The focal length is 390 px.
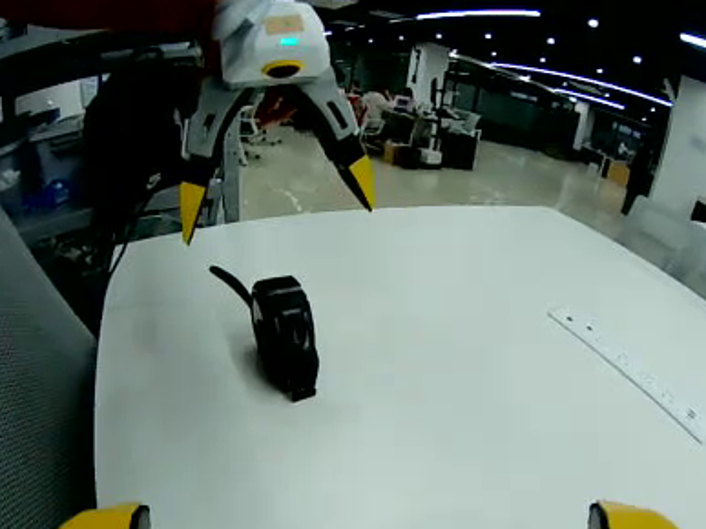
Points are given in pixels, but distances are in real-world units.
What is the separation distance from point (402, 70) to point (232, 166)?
5.819 metres

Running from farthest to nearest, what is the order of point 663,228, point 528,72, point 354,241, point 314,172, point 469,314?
point 528,72
point 314,172
point 663,228
point 354,241
point 469,314

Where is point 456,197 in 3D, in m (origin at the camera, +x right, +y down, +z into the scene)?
(1.003, -0.672, 3.646)

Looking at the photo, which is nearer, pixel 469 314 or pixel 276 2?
pixel 276 2

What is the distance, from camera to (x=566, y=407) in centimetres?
33.5

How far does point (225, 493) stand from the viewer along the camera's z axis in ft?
0.760

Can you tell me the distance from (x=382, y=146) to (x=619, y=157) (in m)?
3.771

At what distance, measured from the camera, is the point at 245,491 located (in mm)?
236

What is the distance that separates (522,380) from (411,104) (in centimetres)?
521.4

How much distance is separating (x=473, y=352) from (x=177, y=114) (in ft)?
3.554

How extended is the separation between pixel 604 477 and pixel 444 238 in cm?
52.5

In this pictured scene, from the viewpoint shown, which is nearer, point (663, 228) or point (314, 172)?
point (663, 228)

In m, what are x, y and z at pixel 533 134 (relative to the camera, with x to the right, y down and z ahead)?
(2.891, -2.250, 5.596)

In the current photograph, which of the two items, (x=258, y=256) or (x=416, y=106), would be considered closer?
(x=258, y=256)

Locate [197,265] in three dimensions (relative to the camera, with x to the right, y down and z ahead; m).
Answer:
(-0.230, -0.004, 0.542)

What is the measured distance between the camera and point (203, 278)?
508mm

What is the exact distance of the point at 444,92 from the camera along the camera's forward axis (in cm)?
512.4

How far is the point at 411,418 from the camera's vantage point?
0.316 meters

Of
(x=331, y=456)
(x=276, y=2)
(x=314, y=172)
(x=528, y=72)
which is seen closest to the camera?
(x=276, y=2)

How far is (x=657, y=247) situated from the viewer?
89.3 cm

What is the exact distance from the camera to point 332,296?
19.36 inches

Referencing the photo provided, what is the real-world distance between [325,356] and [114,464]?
232 mm

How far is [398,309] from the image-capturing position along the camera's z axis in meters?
0.477
